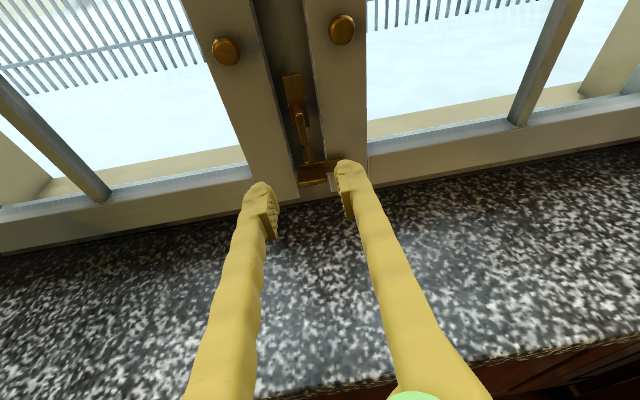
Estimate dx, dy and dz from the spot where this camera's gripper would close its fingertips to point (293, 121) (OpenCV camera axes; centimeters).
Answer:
(-1.9, -7.6, 10.7)

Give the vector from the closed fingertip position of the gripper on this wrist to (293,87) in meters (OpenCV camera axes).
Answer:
(-0.016, -0.102, 0.082)

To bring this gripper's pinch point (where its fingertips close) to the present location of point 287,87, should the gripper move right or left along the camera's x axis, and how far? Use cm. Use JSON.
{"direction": "left", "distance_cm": 2.2}

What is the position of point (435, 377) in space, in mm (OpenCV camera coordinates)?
(22, 35, 52)

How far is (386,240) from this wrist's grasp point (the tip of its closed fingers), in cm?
8.7

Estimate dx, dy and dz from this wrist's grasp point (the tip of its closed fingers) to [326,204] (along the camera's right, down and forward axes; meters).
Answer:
(0.019, 0.013, 0.250)

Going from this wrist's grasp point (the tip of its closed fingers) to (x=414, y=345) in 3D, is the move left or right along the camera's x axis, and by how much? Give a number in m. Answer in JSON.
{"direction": "right", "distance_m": 0.030}

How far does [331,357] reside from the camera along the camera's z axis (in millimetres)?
272

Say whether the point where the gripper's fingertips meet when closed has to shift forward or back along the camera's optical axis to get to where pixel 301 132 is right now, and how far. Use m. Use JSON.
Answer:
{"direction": "forward", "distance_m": 0.089}

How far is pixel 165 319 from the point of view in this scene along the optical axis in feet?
1.063

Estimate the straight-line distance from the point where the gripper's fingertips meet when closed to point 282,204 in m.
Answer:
0.259

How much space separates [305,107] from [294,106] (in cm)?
1.4

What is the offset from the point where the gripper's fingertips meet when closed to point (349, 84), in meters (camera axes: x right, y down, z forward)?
(0.039, -0.111, 0.098)

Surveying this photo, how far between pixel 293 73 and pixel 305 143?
0.066m

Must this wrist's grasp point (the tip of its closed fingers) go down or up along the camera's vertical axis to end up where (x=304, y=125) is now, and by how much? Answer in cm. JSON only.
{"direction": "up", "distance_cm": 6.6}

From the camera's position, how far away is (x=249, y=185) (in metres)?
0.347

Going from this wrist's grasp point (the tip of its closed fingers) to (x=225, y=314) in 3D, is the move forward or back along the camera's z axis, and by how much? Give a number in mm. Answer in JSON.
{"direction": "back", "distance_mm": 91}

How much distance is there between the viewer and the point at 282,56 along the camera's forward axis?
0.276 m

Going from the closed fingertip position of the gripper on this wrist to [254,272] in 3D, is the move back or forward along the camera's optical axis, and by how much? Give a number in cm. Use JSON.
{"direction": "back", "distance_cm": 7.0}
